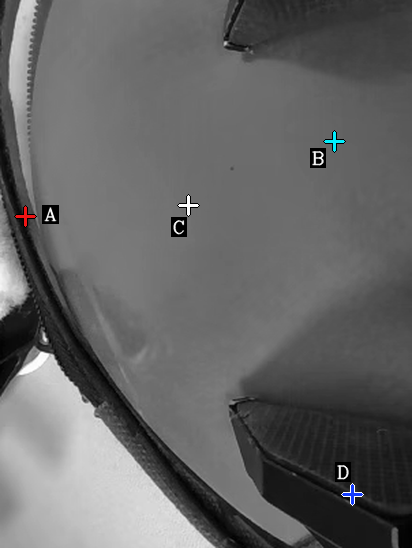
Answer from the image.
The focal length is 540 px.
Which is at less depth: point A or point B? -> point B
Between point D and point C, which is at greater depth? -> point C
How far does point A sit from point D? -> 108 mm
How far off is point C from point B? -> 31 mm
